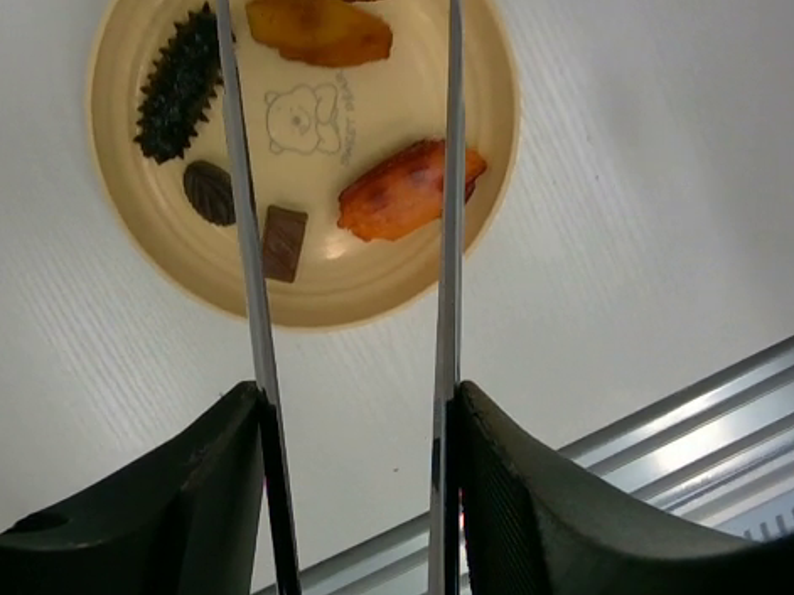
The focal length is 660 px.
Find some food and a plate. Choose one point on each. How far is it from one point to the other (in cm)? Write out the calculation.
Food: pixel (316, 31), depth ≈ 29.9 cm
Plate: pixel (364, 112), depth ≈ 32.5 cm
Offset in the image plane ≈ 3.7 cm
Depth offset = 32.5 - 29.9 = 2.6 cm
Total distance = √(offset in the image plane² + depth offset²) = √(3.7² + 2.6²) = 4.5 cm
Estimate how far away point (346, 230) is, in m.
0.340
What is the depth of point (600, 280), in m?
0.362
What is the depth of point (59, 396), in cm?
36.0
